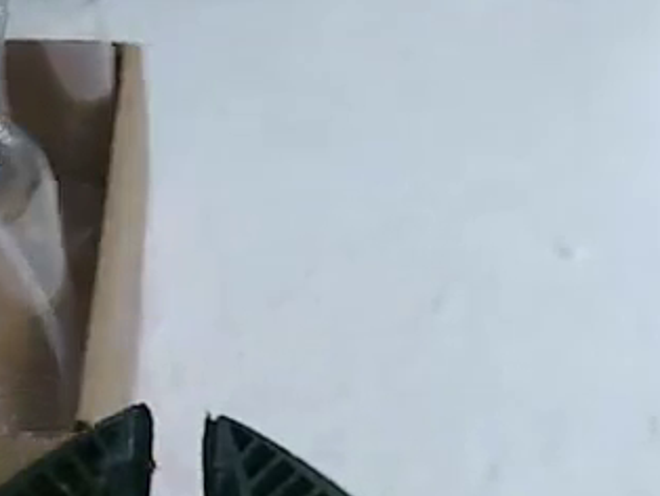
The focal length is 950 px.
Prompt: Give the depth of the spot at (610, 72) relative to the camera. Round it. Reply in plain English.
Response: Estimated at 43 cm.

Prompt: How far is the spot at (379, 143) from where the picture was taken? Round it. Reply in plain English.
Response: About 38 cm from the camera.

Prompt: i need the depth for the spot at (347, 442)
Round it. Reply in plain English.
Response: Maybe 27 cm.

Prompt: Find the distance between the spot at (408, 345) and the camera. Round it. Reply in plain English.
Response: That's 30 cm.

